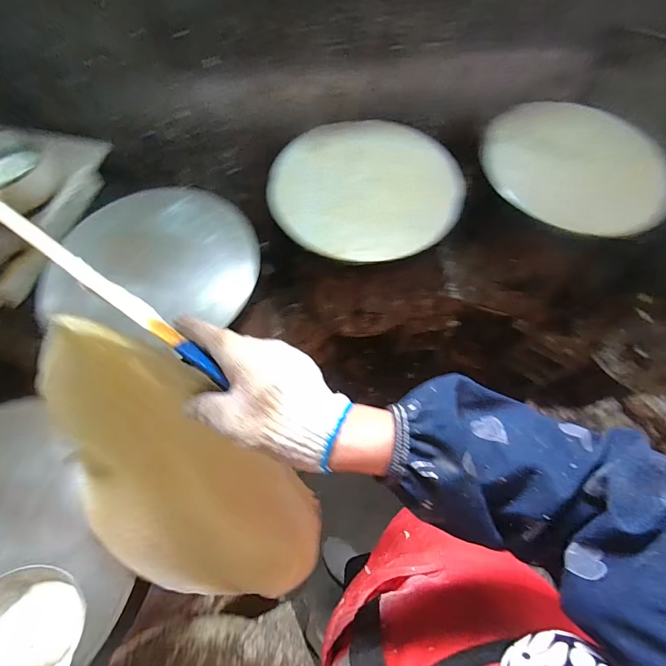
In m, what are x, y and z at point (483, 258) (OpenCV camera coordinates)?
(0.423, -0.210, 1.020)

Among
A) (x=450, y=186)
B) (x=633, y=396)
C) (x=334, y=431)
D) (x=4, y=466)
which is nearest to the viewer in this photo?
(x=334, y=431)

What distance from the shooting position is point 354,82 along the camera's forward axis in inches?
36.03

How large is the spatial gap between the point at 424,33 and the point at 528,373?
113.7 cm

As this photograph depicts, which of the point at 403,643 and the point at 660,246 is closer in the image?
the point at 403,643

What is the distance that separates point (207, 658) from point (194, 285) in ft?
2.304

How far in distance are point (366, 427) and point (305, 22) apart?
36.50 inches

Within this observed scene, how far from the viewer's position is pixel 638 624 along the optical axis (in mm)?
188

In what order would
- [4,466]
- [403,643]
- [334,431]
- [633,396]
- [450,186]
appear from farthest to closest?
1. [633,396]
2. [450,186]
3. [4,466]
4. [403,643]
5. [334,431]

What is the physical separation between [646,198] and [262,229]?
99.9cm

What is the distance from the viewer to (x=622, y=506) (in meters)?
0.223

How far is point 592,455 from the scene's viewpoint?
25.7 cm

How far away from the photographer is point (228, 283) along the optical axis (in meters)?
0.674

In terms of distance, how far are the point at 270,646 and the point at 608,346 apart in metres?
1.108

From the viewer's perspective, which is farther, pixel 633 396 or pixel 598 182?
pixel 633 396

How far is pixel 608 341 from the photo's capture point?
1000 mm

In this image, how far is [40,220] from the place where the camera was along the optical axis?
30.70 inches

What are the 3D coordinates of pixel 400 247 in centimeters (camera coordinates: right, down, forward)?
(13.9, -17.5, 74.7)

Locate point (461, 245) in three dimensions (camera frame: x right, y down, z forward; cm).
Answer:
(37.2, -25.3, 104.9)

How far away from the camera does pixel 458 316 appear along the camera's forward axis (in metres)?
1.470

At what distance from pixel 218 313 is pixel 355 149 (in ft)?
1.633

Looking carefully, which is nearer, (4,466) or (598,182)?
(4,466)

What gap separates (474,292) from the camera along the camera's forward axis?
3.509 ft
